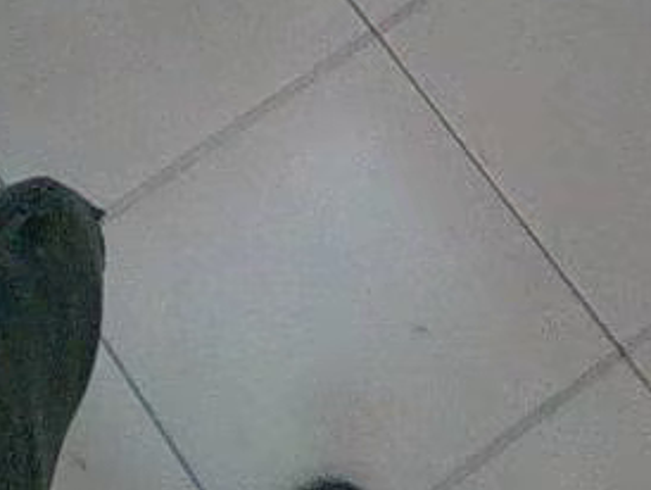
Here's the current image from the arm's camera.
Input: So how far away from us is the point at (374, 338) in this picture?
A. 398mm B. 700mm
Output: B.
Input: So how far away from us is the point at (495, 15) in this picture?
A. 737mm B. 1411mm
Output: A.
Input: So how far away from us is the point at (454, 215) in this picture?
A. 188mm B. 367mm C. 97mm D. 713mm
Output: D.
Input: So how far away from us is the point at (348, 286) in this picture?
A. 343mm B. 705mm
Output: B.
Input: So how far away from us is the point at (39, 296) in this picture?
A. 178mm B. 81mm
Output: B.
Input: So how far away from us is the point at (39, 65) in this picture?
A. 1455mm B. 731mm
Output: B.
